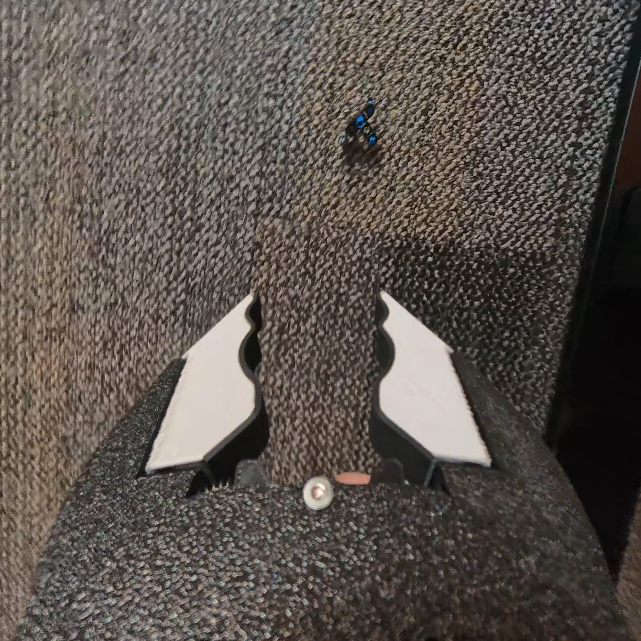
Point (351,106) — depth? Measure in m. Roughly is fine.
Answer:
0.22
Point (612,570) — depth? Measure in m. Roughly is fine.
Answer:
0.25
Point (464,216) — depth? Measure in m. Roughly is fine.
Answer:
0.23
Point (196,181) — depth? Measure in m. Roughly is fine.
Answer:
0.22
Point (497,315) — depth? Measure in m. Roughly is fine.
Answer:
0.24
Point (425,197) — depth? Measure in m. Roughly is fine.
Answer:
0.23
